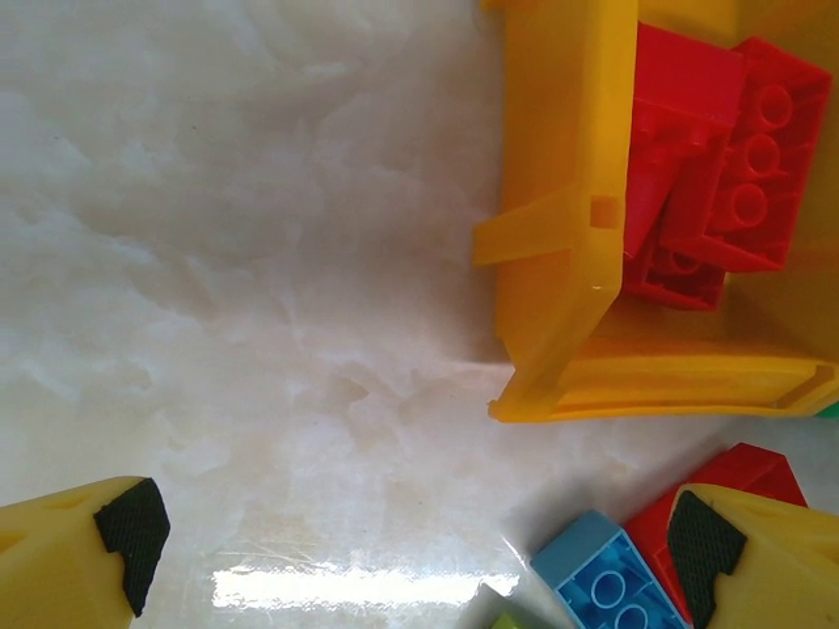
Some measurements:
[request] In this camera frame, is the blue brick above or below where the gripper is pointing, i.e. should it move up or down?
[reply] Down.
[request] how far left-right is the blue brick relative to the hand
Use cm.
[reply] Right 6.2 centimetres.
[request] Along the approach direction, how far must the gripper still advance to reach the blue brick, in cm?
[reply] 5.4 centimetres.
